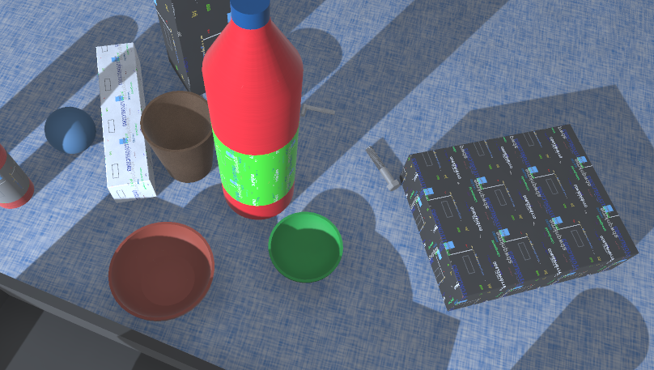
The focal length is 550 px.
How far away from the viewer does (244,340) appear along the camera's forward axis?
60.2 cm

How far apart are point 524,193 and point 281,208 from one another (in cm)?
29.1

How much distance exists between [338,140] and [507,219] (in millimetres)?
239

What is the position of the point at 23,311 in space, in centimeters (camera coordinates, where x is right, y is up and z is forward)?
(-32.6, -13.6, 59.3)

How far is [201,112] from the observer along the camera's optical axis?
0.647m

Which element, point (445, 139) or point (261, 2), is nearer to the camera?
point (261, 2)

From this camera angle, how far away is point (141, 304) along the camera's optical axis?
0.599 m

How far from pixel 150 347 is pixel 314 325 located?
181 millimetres

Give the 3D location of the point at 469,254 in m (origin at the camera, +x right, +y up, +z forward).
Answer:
(0.157, -0.077, 0.608)

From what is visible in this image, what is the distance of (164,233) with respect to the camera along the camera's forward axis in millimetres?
624

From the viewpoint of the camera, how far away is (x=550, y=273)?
0.606m

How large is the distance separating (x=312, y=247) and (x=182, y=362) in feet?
0.671

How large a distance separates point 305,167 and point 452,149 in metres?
0.185

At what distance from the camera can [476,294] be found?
1.931 feet

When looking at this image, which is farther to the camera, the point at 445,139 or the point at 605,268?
the point at 445,139

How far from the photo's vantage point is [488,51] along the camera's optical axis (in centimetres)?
82.8

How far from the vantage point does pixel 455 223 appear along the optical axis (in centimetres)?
62.4

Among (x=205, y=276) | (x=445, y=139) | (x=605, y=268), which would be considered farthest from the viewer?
(x=445, y=139)

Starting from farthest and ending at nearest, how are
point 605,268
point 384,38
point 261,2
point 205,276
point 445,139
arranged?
point 384,38, point 445,139, point 605,268, point 205,276, point 261,2

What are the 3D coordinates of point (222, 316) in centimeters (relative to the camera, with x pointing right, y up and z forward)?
(-11.7, -14.6, 61.2)

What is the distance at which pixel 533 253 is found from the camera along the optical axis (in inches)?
24.23

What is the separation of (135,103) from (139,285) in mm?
224
